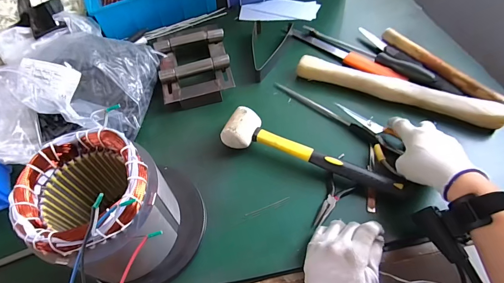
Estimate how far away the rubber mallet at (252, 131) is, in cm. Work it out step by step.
Opposite edges: (232, 113), (401, 195)
Actual span ≈ 29.3 cm
Apparent span = sqrt((401 - 232)^2 + (195 - 113)^2) = 188 px
Focal length ≈ 300 px
Depth = focal length * actual span / apparent span = 300 * 29.3 / 188 = 46.8 cm
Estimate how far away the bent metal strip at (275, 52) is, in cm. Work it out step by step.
Opposite edges: (258, 22), (258, 82)
Actual span ≈ 12.1 cm
Apparent span = 82 - 22 = 60 px
Depth = focal length * actual span / apparent span = 300 * 12.1 / 60 = 60.5 cm
